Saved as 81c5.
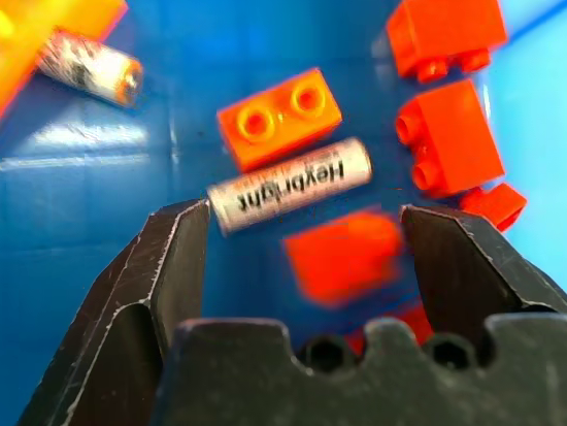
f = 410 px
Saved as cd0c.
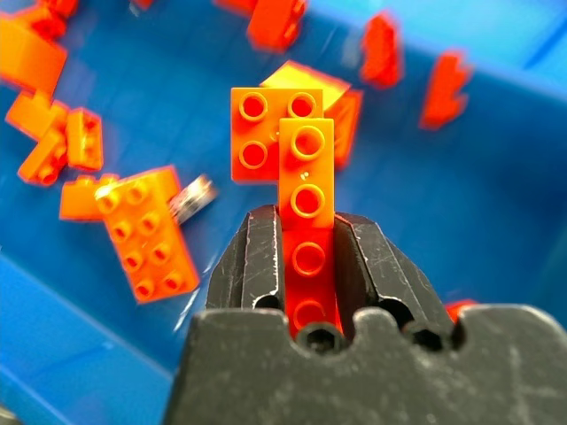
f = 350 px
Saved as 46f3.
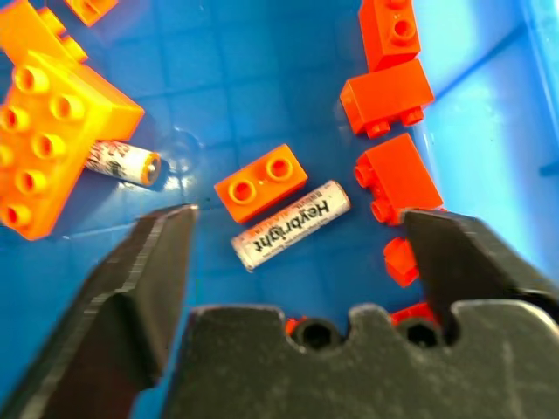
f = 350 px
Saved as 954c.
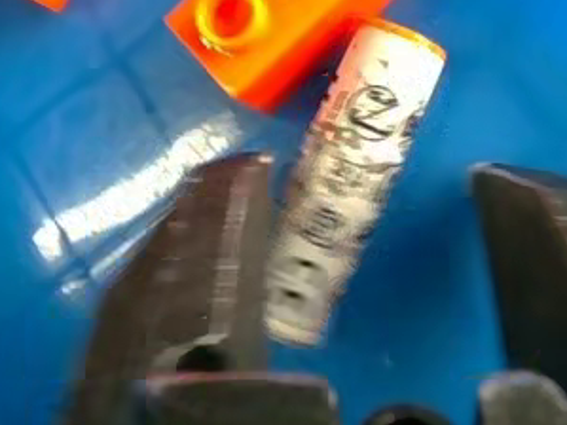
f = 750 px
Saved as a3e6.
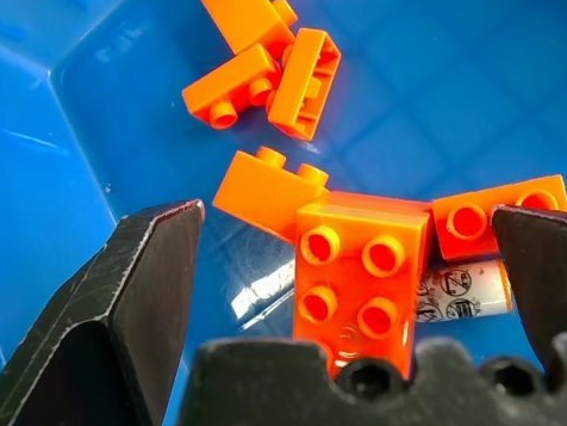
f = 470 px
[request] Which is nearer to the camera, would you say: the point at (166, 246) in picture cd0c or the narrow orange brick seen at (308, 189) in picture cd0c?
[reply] The narrow orange brick seen at (308, 189) in picture cd0c.
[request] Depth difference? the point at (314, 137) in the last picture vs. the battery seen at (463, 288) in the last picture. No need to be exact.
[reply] 4 centimeters.
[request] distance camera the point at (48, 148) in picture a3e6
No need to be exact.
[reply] 18 centimeters.
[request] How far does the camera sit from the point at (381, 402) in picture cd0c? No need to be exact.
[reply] 4 centimeters.
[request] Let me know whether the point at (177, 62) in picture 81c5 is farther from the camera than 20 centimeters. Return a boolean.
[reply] False
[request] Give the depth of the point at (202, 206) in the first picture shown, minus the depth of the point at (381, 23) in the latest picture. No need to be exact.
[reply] -5 centimeters.
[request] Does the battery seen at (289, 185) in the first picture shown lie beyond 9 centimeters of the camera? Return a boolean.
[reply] True
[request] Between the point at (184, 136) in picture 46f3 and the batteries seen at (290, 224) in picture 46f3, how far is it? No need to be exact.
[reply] 6 centimeters.
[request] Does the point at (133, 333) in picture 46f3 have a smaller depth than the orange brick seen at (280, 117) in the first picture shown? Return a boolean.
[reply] True
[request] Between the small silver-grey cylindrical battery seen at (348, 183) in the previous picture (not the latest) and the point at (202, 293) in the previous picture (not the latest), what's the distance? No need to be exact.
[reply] 4 centimeters.
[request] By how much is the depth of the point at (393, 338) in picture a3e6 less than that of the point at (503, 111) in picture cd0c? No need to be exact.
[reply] 5 centimeters.
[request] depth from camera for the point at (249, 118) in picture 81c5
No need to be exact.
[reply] 11 centimeters.
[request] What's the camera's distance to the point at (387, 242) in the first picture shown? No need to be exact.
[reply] 12 centimeters.
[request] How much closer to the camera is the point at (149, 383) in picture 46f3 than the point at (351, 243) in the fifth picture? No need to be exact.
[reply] 4 centimeters.
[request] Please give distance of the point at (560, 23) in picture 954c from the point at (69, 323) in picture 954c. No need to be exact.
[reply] 9 centimeters.
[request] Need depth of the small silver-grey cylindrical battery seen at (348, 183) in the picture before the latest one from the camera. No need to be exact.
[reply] 11 centimeters.
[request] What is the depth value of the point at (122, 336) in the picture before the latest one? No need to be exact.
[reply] 7 centimeters.
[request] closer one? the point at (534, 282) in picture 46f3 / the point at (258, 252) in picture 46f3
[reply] The point at (534, 282) in picture 46f3.
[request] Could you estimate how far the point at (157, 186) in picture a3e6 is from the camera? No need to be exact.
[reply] 17 centimeters.
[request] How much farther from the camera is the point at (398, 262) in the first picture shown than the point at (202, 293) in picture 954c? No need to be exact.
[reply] 5 centimeters.
